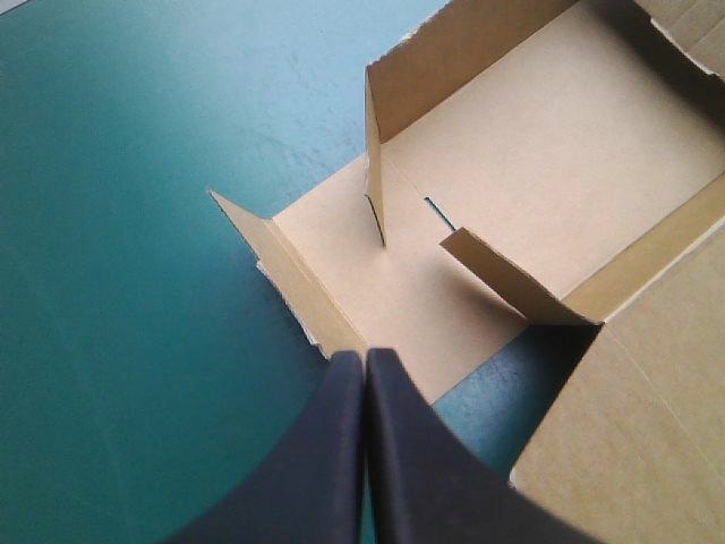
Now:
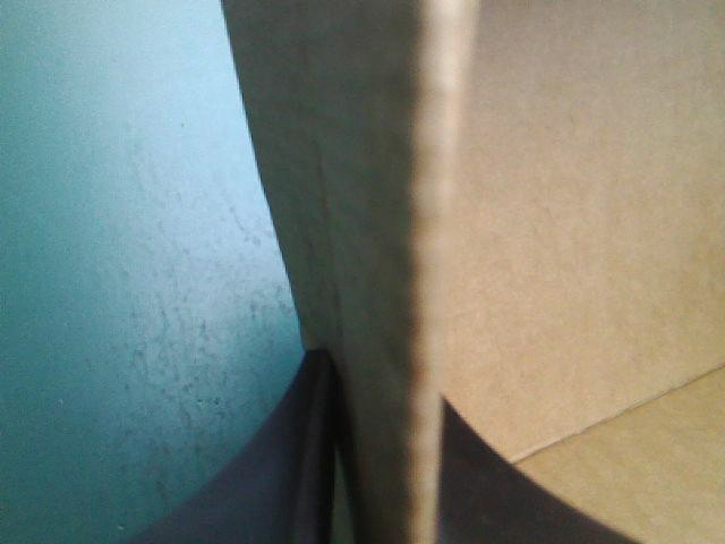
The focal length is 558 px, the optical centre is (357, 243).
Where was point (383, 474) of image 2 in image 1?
on the gripper
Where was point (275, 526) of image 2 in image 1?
on the gripper
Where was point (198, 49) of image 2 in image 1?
out of view
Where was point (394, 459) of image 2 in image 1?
on the gripper
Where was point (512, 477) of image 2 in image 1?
on the gripper
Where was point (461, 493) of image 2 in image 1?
on the gripper
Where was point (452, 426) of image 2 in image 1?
on the gripper
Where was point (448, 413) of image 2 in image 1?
on the gripper
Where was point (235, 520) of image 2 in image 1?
on the gripper
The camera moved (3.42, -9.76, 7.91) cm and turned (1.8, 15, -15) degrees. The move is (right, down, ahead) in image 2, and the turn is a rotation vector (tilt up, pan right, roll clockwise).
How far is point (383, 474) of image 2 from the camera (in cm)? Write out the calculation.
Match in image 1: it moves with the camera, so can't triangulate
Depth by eye ≈ 8.7 cm
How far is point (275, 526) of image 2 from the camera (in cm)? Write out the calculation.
Match in image 1: it moves with the camera, so can't triangulate
Depth by eye ≈ 6.0 cm
